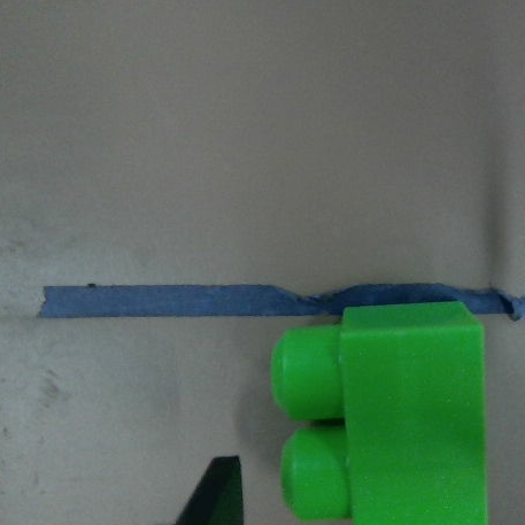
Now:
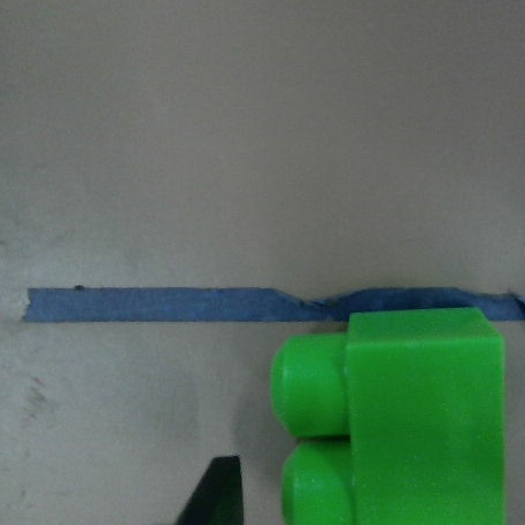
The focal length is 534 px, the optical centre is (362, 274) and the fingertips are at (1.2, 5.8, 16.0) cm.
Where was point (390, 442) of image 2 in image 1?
[381, 424]
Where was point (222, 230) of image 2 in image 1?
[225, 231]
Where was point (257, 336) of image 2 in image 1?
[258, 329]
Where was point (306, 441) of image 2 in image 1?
[303, 425]
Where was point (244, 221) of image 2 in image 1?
[245, 222]
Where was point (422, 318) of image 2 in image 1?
[410, 312]
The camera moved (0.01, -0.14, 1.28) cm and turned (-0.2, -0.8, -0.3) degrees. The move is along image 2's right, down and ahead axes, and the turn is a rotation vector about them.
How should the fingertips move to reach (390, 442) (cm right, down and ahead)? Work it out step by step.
In image 1: (381, 424)
Lens distortion: small
Corrected for the turn = (381, 424) rotated by (0.2, 0.8, 0.3) degrees = (388, 422)
Shift in y = 422 - 442 = -20 px
Pixels from centre = 422 - 274 = 148 px
Depth = (focal length * move down - pixels from centre * move ahead) / shift = (534 * (-0.14) - 148 * 1.28) / (-20) = (-74.76 - 189.44) / (-20) = -264.2 / (-20) = 13.2 cm
Right of the camera = (x - centre x) * depth / focal length = (390 - 362) * 13.2 / 534 = 0.7 cm
Down from the camera = (y - centre y) * depth / focal length = (442 - 274) * 13.2 / 534 = 4.2 cm
Offset = (right, down, depth) - fingertips = (0.7, 4.2, 13.2) - (1.2, 5.8, 16.0) = (-0.5, -1.6, -2.8) cm
Would closing now pinch that exact spot? no
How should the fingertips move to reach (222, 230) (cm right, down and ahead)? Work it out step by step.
In image 1: (225, 231)
Lens distortion: small
Corrected for the turn = (225, 231) rotated by (0.2, 0.8, 0.3) degrees = (233, 229)
Shift in x = 233 - 222 = 11 px
Pixels from centre = 233 - 362 = -129 px
Depth = (focal length * move right - pixels from centre * move ahead) / shift = (534 * 0.01 - (-129) * 1.28) / 11 = (5.34 - (-165.12)) / 11 = 170.46 / 11 = 15.5 cm
Right of the camera = (x - centre x) * depth / focal length = (222 - 362) * 15.5 / 534 = -4.1 cm
Down from the camera = (y - centre y) * depth / focal length = (230 - 274) * 15.5 / 534 = -1.3 cm
Offset = (right, down, depth) - fingertips = (-4.1, -1.3, 15.5) - (1.2, 5.8, 16.0) = (-5.3, -7.1, -0.5) cm
Would closing now pinch that exact spot? no
